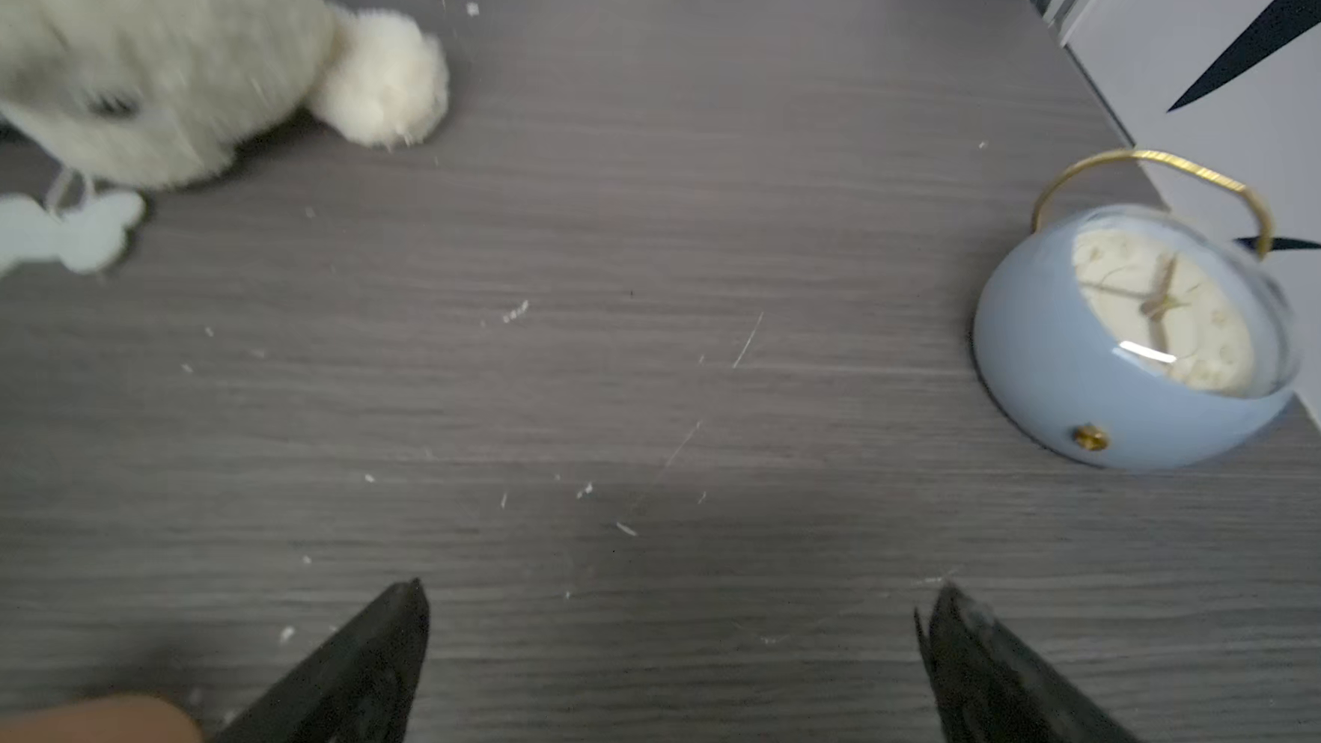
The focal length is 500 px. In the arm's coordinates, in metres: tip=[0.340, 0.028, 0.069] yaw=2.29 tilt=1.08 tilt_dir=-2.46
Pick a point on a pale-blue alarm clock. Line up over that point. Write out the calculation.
Pale-blue alarm clock: pixel (1126, 336)
Where the gripper would land: (680, 641)
Gap right in the picture ≈ 0.141 m
Gap up in the picture ≈ 0.077 m
Picture right, in the arm's axes = (cos(yaw), sin(yaw)) = (cos(2.29), sin(2.29)) = (-0.659, 0.752)
Picture up, in the arm's axes = (-sin(yaw), cos(yaw)) = (-0.752, -0.659)
Move = gap right × picture right + gap up × picture up = 0.141 × (-0.659, 0.752) + 0.077 × (-0.752, -0.659) = (-0.151, 0.055) m
New position = tip + move = (0.340, 0.028) + (-0.151, 0.055) = (0.189, 0.083) m
Distance to move = √((-0.151)² + 0.055²) = 0.161 m
Lined up before the move (within 0.02 m)? 0.161 ≥ 0.02, so no
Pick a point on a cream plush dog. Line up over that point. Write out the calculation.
Cream plush dog: pixel (141, 25)
Where the gripper would land: (680, 641)
Gap right in the picture ≈ -0.167 m
Gap up in the picture ≈ 0.139 m
Picture right, in the arm's axes = (cos(yaw), sin(yaw)) = (cos(2.29), sin(2.29)) = (-0.659, 0.752)
Picture up, in the arm's axes = (-sin(yaw), cos(yaw)) = (-0.752, -0.659)
Move = gap right × picture right + gap up × picture up = -0.167 × (-0.659, 0.752) + 0.139 × (-0.752, -0.659) = (0.006, -0.217) m
New position = tip + move = (0.340, 0.028) + (0.006, -0.217) = (0.346, -0.189) m
Distance to move = √(0.006² + (-0.217)²) = 0.217 m
Lined up before the move (within 0.02 m)? 0.217 ≥ 0.02, so no
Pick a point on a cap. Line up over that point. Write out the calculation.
Cap: pixel (102, 729)
Where the gripper would land: (680, 641)
Gap right in the picture ≈ -0.127 m
Gap up in the picture ≈ -0.019 m
Picture right, in the arm's axes = (cos(yaw), sin(yaw)) = (cos(2.29), sin(2.29)) = (-0.659, 0.752)
Picture up, in the arm's axes = (-sin(yaw), cos(yaw)) = (-0.752, -0.659)
Move = gap right × picture right + gap up × picture up = -0.127 × (-0.659, 0.752) + (-0.019) × (-0.752, -0.659) = (0.098, -0.083) m
New position = tip + move = (0.340, 0.028) + (0.098, -0.083) = (0.438, -0.055) m
Distance to move = √(0.098² + (-0.083)²) = 0.128 m
Lined up before the move (within 0.02 m)? 0.128 ≥ 0.02, so no
